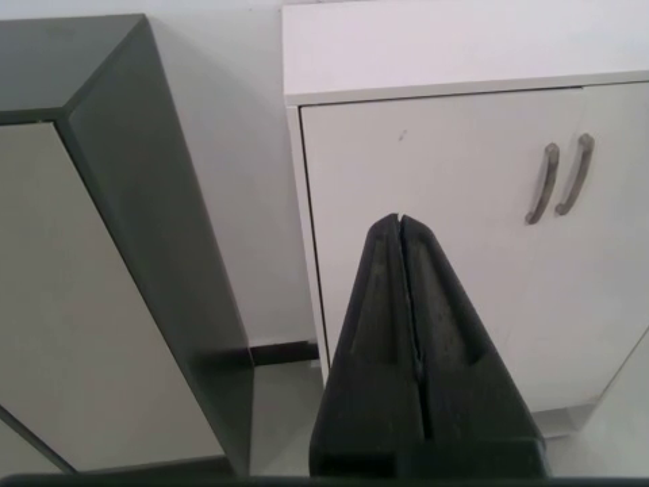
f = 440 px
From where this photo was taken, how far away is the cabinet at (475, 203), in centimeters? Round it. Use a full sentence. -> Measured from the camera, the cabinet at (475, 203) is 41 cm away.
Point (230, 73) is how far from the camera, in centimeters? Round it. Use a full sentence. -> In this image, the depth of point (230, 73) is roughly 58 cm.
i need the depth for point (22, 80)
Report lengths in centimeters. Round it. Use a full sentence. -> The distance between the lens and point (22, 80) is 38 cm.
